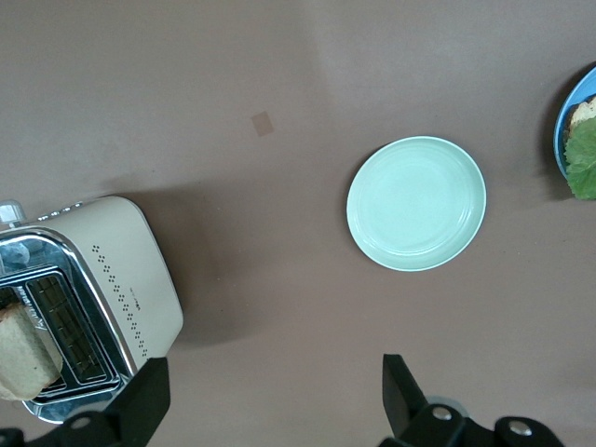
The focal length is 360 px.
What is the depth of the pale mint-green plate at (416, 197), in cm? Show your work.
Actual size: about 19.8 cm
Edge pixels: (347, 203), (485, 203)
Apparent size = 485 - 347 = 138 px
Depth = focal length * actual size / apparent size = 360 * 19.8 / 138 = 51.7 cm
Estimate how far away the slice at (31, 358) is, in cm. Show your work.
Actual size: about 8.4 cm
Edge pixels: (31, 322), (31, 399)
Apparent size = 399 - 322 = 77 px
Depth = focal length * actual size / apparent size = 360 * 8.4 / 77 = 39.3 cm
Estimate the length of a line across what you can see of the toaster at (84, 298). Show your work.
Actual size: about 18.2 cm
Edge pixels: (27, 313), (169, 278)
Apparent size = sqrt((169 - 27)^2 + (313 - 278)^2) = 146 px
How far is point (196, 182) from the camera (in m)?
0.534
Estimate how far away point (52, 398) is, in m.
0.432
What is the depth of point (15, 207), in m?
0.423
